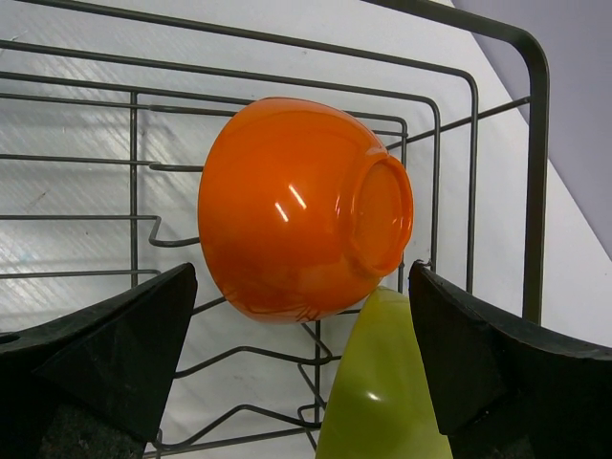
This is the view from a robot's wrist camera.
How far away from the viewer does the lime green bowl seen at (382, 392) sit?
15.1 cm

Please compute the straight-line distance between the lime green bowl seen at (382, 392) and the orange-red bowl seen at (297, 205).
8.3 cm

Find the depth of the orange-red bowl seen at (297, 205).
14.7 cm

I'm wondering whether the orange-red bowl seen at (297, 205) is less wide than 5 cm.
no

